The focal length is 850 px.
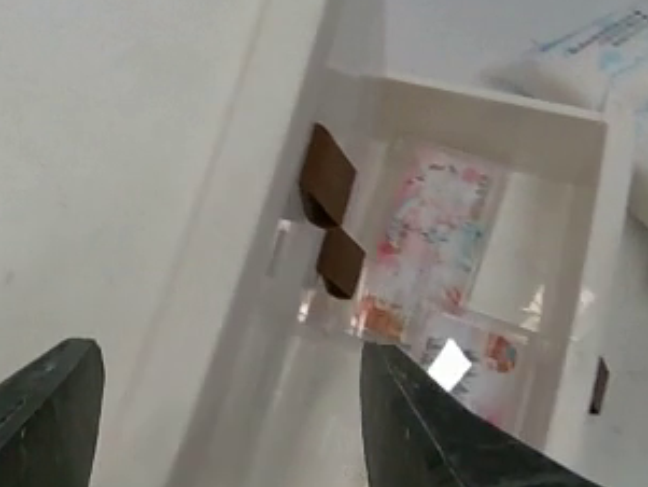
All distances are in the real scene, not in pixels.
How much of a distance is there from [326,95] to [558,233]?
233mm

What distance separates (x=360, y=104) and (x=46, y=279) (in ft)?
0.605

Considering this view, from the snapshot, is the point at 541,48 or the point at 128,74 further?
the point at 541,48

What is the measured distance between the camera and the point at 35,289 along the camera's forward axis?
8.46 inches

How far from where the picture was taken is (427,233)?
45.5 cm

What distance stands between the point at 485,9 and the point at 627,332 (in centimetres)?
20.9

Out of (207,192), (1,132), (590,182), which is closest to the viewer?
(207,192)

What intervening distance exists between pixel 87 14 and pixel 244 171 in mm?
77

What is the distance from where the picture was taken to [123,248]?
0.217 meters

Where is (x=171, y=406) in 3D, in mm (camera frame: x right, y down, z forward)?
(-35, 37, 188)

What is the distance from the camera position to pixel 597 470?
16.49 inches

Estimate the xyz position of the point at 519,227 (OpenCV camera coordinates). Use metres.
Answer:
(0.105, -0.008, 0.466)

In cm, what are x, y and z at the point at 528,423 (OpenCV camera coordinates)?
(10.0, 8.9, 42.2)

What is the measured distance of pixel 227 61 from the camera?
233 millimetres

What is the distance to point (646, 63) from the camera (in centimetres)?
45.1

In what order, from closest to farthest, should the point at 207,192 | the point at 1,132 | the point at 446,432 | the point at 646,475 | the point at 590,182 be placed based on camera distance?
the point at 446,432 → the point at 207,192 → the point at 1,132 → the point at 646,475 → the point at 590,182

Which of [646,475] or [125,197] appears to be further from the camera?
[646,475]

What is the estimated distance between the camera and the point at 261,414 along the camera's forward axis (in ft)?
0.940

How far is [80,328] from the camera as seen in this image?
0.211 metres

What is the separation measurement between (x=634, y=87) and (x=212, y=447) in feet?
1.070

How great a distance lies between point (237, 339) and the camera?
8.50 inches

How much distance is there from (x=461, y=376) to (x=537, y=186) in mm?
114

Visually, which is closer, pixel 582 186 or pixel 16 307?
pixel 16 307
